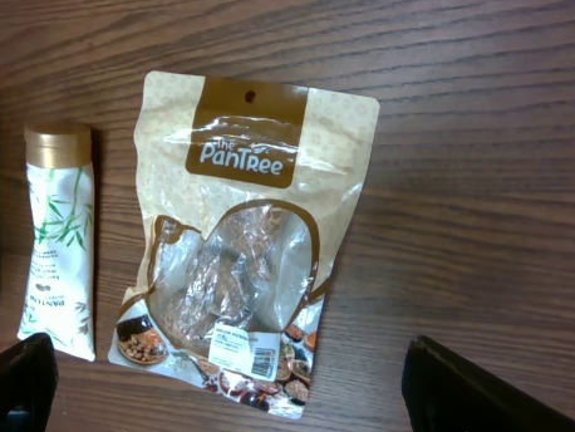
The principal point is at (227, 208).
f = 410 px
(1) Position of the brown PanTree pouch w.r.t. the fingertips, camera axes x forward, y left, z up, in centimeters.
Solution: [17.6, -0.7, 2.5]
